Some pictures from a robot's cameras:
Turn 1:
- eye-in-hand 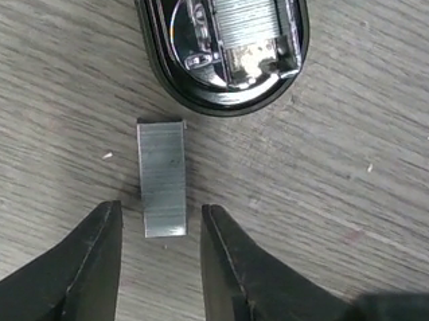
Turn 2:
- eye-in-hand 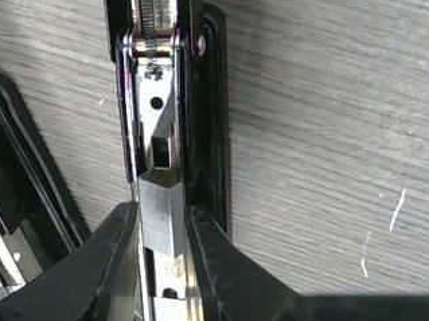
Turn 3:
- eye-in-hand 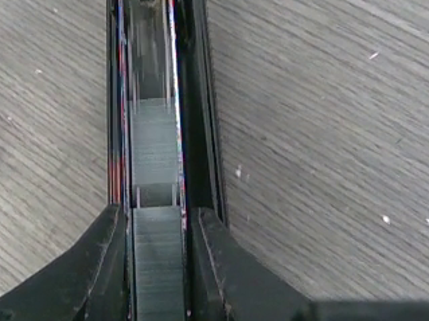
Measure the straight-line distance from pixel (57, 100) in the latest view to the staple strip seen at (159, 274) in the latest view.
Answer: About 7.7 cm
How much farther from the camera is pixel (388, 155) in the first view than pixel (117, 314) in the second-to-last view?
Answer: 6.1 cm
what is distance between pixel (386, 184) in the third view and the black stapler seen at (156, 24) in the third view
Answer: About 8.1 cm
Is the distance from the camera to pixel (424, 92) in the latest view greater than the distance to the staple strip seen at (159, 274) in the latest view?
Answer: Yes
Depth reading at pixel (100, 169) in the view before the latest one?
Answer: About 19.2 cm
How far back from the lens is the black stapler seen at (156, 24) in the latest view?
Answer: About 14.4 cm
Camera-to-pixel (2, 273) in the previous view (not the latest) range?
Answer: About 18.2 cm
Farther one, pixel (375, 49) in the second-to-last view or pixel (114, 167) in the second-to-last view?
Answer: Pixel (114, 167) in the second-to-last view
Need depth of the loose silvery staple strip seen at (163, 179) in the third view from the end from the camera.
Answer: About 14.9 cm
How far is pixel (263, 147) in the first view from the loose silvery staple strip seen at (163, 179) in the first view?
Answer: About 3.0 cm
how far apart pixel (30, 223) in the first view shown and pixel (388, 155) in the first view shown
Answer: About 10.7 cm
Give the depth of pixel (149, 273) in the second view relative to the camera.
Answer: About 16.6 cm
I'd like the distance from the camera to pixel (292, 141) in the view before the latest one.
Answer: About 17.5 cm
